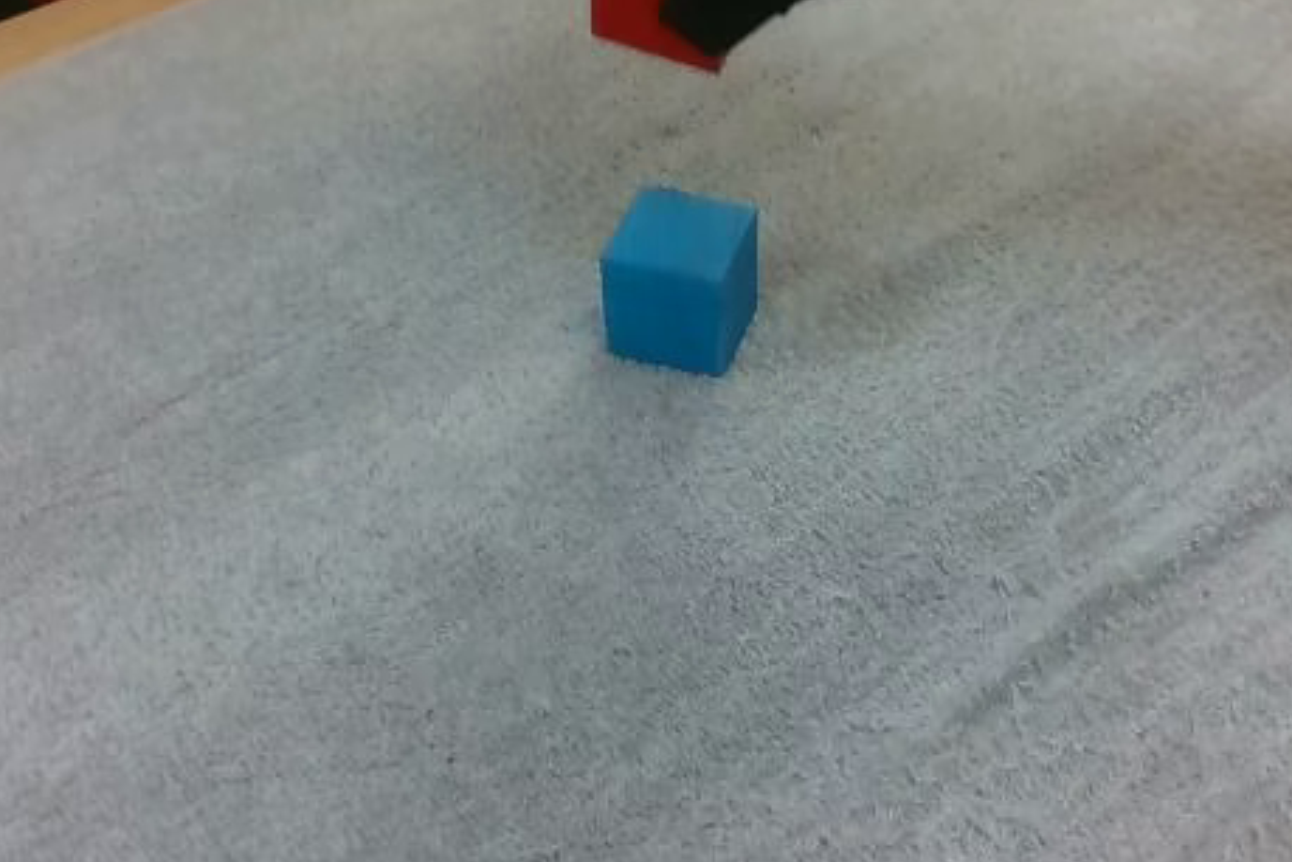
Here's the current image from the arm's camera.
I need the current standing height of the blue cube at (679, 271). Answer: 4.3 cm
